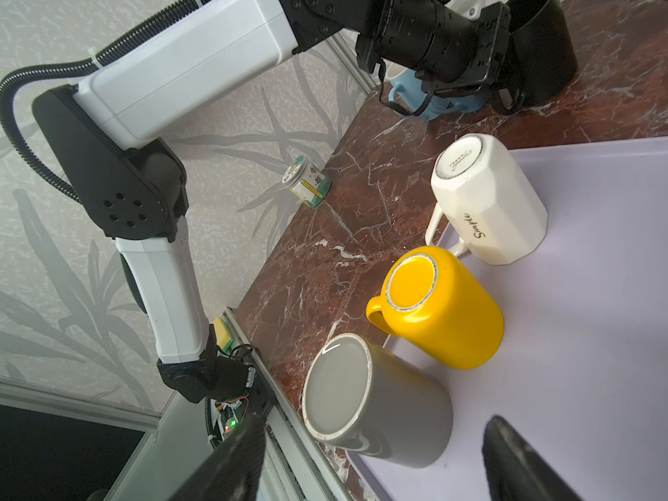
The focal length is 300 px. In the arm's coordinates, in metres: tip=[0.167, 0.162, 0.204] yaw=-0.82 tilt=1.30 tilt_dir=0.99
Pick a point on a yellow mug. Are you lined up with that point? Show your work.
Yellow mug: at (434, 307)
Spot straight below the gripper: (551, 491)
Offset right in the picture ≈ -0.017 m
Offset up in the picture ≈ 0.101 m
Picture right, in the arm's axes = (cos(yaw), sin(yaw)) = (cos(-0.82), sin(-0.82)) = (0.682, -0.731)
Picture up, in the arm's axes = (-sin(yaw), cos(yaw)) = (0.731, 0.682)
Move = offset right · picture right + offset up · picture up = -0.017 · (0.682, -0.731) + 0.101 · (0.731, 0.682) = (0.062, 0.081) m
Target = tip + move = (0.167, 0.162) + (0.062, 0.081) = (0.229, 0.243) m
Length of the move = √(0.062² + 0.081²) = 0.102 m
Lined up (within 0.02 m)? 0.102 ≥ 0.02, so no
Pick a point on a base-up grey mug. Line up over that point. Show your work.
Base-up grey mug: at (376, 405)
Spot straight below the gripper: (551, 491)
Offset right in the picture ≈ -0.071 m
Offset up in the picture ≈ 0.044 m
Picture right, in the arm's axes = (cos(yaw), sin(yaw)) = (cos(-0.82), sin(-0.82)) = (0.682, -0.731)
Picture up, in the arm's axes = (-sin(yaw), cos(yaw)) = (0.731, 0.682)
Move = offset right · picture right + offset up · picture up = -0.071 · (0.682, -0.731) + 0.044 · (0.731, 0.682) = (-0.016, 0.082) m
Target = tip + move = (0.167, 0.162) + (-0.016, 0.082) = (0.151, 0.244) m
Length of the move = √((-0.016)² + 0.082²) = 0.084 m
Lined up before the move (within 0.02 m)? 0.084 ≥ 0.02, so no
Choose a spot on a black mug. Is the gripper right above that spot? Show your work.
Black mug: at (541, 68)
Spot straight below the gripper: (551, 491)
Offset right in the picture ≈ 0.153 m (measured in the arm's xy plane; from this camera angle, the point appears left of the landing spot)
Offset up in the picture ≈ 0.373 m
Picture right, in the arm's axes = (cos(yaw), sin(yaw)) = (cos(-0.82), sin(-0.82)) = (0.682, -0.731)
Picture up, in the arm's axes = (-sin(yaw), cos(yaw)) = (0.731, 0.682)
Move = offset right · picture right + offset up · picture up = 0.153 · (0.682, -0.731) + 0.373 · (0.731, 0.682) = (0.377, 0.143) m
Target = tip + move = (0.167, 0.162) + (0.377, 0.143) = (0.544, 0.305) m
Length of the move = √(0.377² + 0.143²) = 0.403 m
Lined up (within 0.02 m)? 0.403 ≥ 0.02, so no
